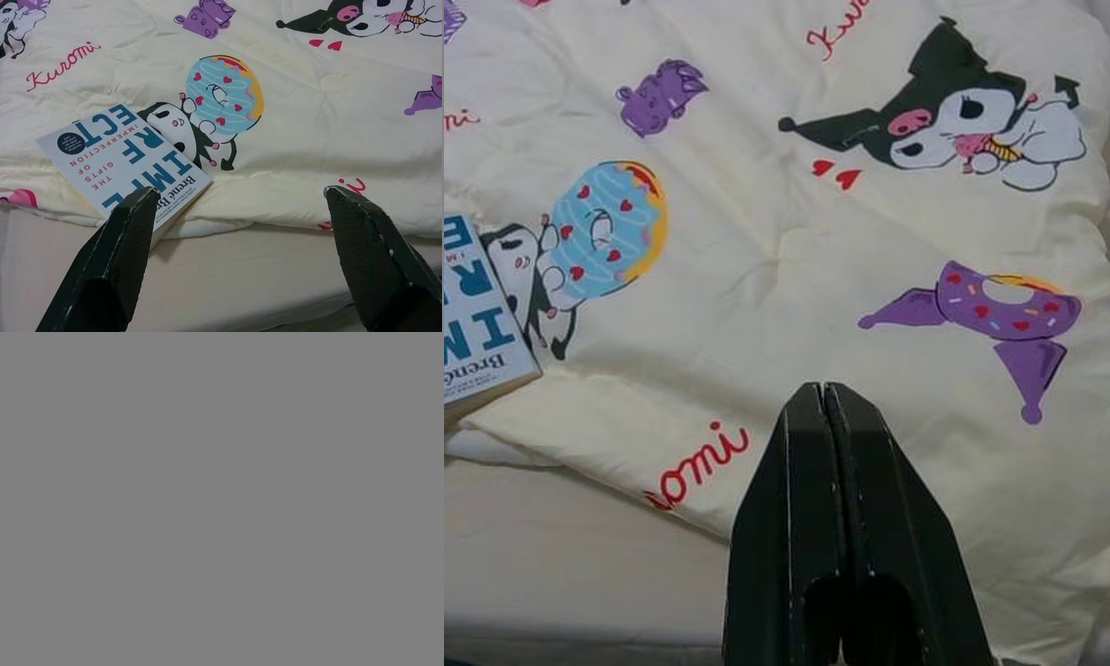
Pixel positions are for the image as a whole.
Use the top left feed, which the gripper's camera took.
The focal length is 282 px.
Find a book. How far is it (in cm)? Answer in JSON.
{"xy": [121, 166], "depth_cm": 37.9}
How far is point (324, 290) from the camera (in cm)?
35.6
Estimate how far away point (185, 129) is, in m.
0.411
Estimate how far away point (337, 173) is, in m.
0.361
